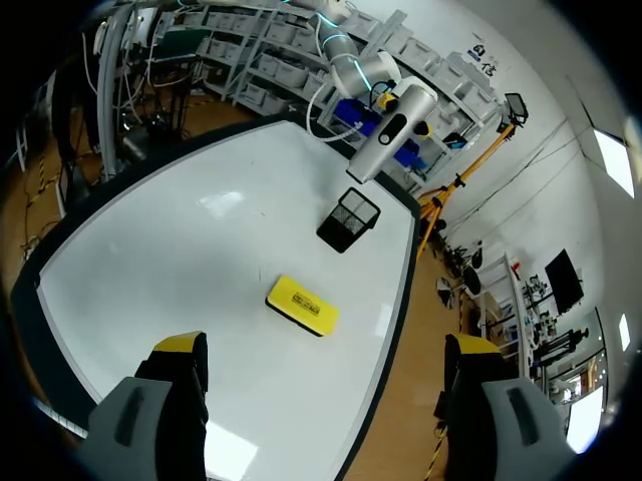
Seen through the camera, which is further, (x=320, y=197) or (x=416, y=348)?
(x=416, y=348)

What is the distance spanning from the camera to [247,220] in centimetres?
36.8

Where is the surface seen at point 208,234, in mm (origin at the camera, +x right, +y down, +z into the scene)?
(-196, -17, 314)

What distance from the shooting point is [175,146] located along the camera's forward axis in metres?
0.368

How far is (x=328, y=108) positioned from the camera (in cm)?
172.9

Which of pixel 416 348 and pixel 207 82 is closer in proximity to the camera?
pixel 416 348

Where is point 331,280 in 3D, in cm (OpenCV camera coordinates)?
(1.0, 6.5, 39.1)

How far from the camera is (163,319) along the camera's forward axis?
0.211 metres

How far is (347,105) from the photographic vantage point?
161.2cm

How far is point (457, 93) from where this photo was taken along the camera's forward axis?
121.0 centimetres

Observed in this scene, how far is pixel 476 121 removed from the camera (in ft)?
3.935

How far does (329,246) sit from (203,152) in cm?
36.9

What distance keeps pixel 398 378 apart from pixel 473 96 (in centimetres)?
225.4

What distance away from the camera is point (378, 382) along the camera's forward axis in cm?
31.2

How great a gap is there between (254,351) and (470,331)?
2570 mm

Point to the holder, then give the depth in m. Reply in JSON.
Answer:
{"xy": [348, 221], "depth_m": 0.381}

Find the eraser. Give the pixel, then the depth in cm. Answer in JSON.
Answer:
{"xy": [302, 306], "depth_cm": 30.5}

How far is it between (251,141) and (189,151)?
180 millimetres

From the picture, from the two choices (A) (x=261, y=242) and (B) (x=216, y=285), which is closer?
(B) (x=216, y=285)
